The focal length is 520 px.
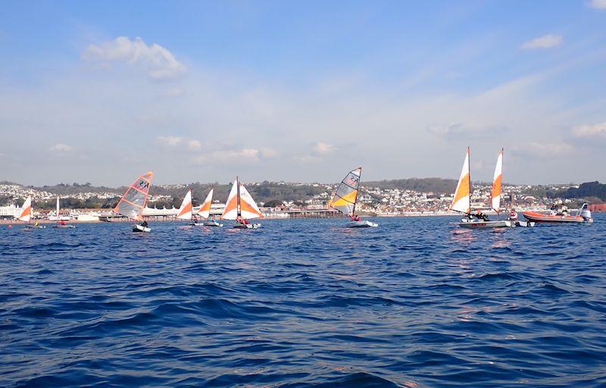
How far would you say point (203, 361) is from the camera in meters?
8.41

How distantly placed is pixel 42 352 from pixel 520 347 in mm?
8357

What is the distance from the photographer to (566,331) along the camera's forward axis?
10180mm

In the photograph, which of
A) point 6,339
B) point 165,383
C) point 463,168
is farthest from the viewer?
point 463,168

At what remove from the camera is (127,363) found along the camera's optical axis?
832cm

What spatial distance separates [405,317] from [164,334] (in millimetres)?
5222

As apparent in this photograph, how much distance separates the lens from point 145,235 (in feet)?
200

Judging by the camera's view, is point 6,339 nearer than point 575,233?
Yes

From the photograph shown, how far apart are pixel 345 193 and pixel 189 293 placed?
168 ft

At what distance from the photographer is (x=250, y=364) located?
8.31 meters

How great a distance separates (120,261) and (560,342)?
22462 millimetres

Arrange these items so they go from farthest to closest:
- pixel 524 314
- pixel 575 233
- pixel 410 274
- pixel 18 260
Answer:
pixel 575 233
pixel 18 260
pixel 410 274
pixel 524 314

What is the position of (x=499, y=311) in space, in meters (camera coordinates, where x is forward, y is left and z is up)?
(12.22, -4.61, -2.76)

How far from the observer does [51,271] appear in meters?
22.1

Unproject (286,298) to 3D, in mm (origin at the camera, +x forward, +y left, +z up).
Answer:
(14727, 461, -2945)

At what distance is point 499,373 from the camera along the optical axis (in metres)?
7.67

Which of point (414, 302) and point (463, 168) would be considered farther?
point (463, 168)

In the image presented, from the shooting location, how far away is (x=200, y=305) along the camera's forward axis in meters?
13.6

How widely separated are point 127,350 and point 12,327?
3671mm

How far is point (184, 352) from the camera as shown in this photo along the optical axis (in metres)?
8.98

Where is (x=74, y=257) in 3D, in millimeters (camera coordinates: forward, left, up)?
(30016, 13163, -3646)

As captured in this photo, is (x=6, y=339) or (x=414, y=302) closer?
(x=6, y=339)

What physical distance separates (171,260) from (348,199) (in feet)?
134
